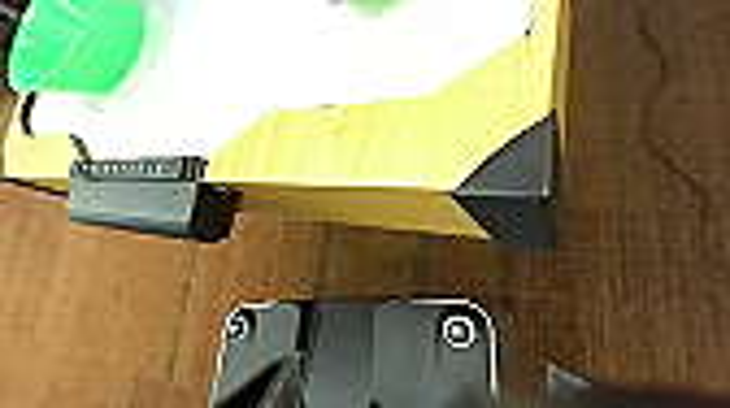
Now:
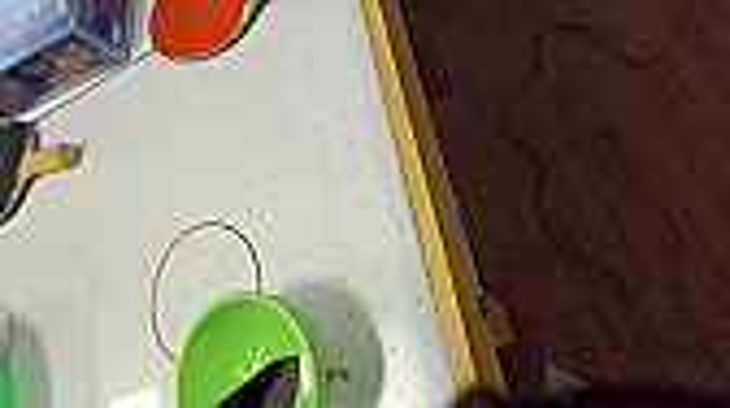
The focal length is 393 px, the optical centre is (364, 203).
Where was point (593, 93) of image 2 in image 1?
out of view
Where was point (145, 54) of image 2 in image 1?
out of view
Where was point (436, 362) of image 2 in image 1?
out of view
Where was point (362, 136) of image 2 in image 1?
out of view
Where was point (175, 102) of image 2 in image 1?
out of view
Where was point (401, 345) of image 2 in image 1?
out of view
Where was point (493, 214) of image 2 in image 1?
[591, 108]
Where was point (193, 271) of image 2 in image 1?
out of view
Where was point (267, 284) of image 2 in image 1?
out of view
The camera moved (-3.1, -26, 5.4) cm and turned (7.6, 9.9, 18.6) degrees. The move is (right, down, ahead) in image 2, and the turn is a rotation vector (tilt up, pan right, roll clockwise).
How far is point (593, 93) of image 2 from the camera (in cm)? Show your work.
In image 1: out of view, so can't triangulate
Estimated depth: about 94.8 cm
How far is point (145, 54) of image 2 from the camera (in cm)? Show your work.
In image 1: out of view, so can't triangulate
Estimated depth: about 45.5 cm
